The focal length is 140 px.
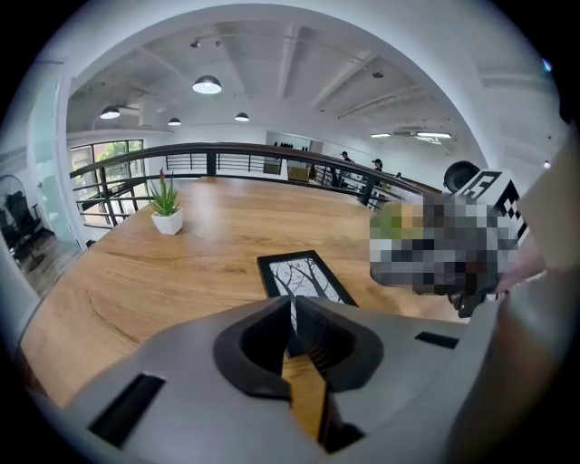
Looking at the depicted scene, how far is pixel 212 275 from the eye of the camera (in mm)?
185

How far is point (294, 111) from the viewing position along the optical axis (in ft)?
13.548

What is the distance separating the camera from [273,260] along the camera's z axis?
0.227 m

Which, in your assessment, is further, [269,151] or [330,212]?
[269,151]

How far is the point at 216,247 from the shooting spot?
240 millimetres

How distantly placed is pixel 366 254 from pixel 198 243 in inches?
14.80

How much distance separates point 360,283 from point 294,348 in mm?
159

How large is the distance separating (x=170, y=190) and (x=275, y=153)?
76.5cm

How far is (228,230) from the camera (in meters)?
0.296

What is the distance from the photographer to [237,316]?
6.9 cm

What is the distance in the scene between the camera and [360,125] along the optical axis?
14.539 feet

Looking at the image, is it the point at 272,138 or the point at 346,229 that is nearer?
the point at 346,229

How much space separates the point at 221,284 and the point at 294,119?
236.16 inches

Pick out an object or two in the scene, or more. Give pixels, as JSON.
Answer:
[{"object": "ceiling lamps", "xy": [206, 86]}]

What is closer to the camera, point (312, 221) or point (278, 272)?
point (278, 272)

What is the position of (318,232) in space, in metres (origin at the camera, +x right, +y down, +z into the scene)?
(0.076, 0.007, 0.361)

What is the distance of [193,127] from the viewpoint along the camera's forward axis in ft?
12.809

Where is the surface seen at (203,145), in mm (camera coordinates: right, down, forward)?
(-580, -567, 737)
